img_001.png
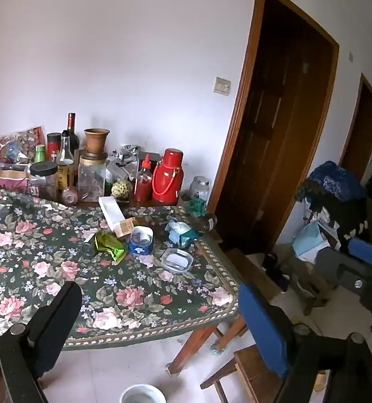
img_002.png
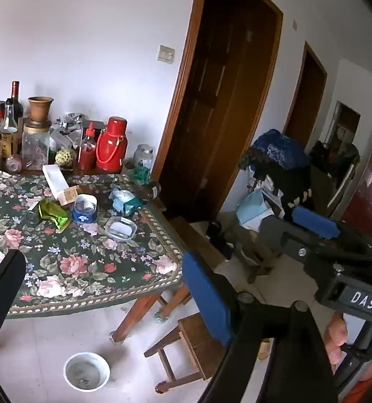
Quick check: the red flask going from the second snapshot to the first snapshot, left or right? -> right
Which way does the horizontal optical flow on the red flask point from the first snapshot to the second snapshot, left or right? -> left
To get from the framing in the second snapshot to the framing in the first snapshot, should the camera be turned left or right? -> left
